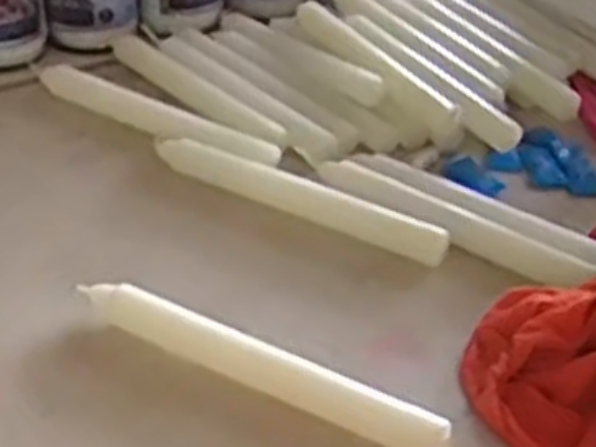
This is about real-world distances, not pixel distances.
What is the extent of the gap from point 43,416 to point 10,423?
0.051 ft

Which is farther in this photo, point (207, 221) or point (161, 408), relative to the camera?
point (207, 221)

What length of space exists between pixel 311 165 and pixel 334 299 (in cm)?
11.8

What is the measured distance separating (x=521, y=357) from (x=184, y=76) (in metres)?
0.382

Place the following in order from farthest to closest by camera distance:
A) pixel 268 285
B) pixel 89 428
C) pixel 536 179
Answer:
pixel 536 179 > pixel 268 285 > pixel 89 428

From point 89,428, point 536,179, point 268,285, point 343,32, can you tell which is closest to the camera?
point 89,428

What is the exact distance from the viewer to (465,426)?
0.570 meters

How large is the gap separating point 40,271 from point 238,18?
0.348m

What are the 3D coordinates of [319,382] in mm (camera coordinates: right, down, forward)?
(11, 78, 574)

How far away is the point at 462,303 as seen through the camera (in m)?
0.671

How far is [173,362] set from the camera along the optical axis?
1.990ft

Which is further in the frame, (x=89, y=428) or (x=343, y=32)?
(x=343, y=32)

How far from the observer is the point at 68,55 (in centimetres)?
89.3

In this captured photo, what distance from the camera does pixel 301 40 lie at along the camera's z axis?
2.888 ft

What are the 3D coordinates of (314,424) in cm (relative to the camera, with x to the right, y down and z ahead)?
(0.8, 9.9, 56.9)

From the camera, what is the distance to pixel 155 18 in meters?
0.926

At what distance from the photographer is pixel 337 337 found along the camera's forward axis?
2.071 ft

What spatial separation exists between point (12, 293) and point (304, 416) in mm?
192

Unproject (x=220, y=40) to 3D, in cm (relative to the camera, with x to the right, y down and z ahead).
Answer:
(-6.1, -14.4, 90.2)

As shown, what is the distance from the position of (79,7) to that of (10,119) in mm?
131

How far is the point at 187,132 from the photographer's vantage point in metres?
0.778

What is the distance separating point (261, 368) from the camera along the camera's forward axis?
1.929 feet

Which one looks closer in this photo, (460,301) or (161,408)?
(161,408)
